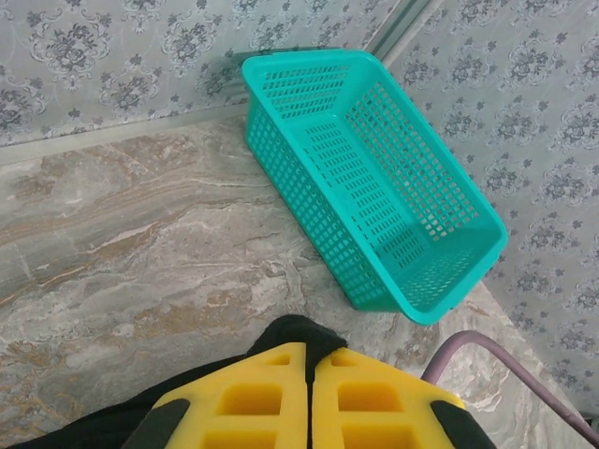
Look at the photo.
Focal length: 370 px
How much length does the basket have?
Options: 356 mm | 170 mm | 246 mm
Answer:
356 mm
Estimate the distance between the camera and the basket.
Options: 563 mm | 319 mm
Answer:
563 mm
